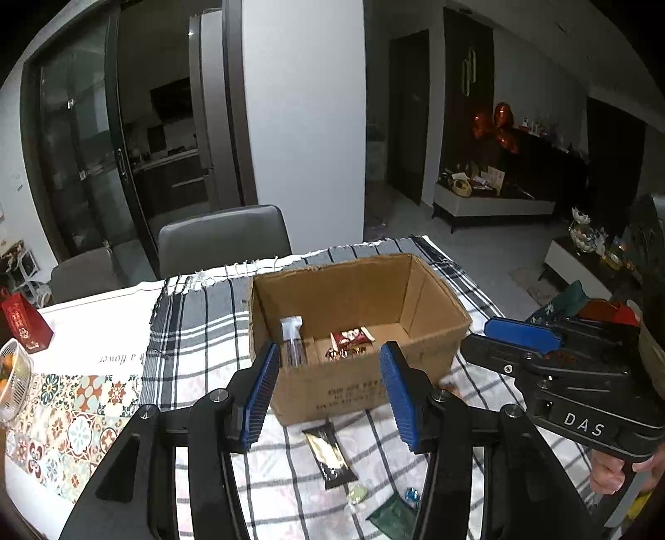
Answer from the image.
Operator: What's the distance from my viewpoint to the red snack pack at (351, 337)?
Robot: approx. 15.6 inches
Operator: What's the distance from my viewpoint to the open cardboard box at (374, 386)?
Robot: approx. 10.7 inches
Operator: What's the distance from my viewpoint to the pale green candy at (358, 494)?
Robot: approx. 8.7 inches
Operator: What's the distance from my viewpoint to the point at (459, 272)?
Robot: approx. 22.0 inches
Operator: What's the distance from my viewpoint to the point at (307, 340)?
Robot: approx. 16.0 inches
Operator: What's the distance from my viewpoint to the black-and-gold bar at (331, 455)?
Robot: approx. 10.5 inches
